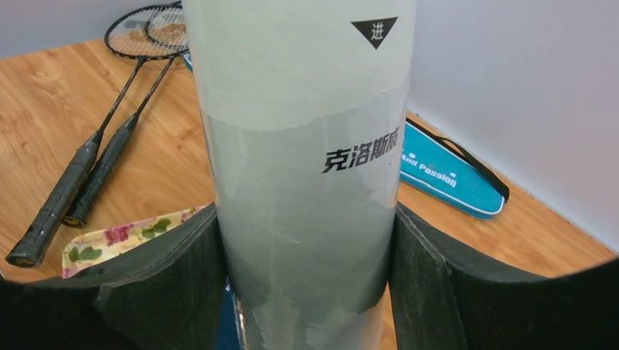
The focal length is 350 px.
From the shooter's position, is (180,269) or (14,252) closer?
(180,269)

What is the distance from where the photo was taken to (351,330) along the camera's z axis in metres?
0.116

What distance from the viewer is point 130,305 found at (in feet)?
0.212

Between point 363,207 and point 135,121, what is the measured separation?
53.1 cm

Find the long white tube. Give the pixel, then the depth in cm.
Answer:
(302, 137), 7.9 cm

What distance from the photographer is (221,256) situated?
0.131m

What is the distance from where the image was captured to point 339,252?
98 mm

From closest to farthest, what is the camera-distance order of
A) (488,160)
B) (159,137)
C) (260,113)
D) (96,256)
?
1. (260,113)
2. (96,256)
3. (159,137)
4. (488,160)

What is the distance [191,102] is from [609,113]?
690 mm

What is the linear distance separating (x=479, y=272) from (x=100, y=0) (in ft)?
2.810

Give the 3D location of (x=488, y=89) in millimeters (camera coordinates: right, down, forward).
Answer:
(336, -161, 650)

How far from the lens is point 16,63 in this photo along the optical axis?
0.580 metres

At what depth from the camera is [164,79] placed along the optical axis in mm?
639

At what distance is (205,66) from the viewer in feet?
0.256

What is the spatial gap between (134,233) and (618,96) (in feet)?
2.380

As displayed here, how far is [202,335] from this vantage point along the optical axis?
0.353 feet

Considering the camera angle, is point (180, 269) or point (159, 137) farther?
point (159, 137)

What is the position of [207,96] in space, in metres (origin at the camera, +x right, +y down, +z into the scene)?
(-0.025, -0.019, 0.084)
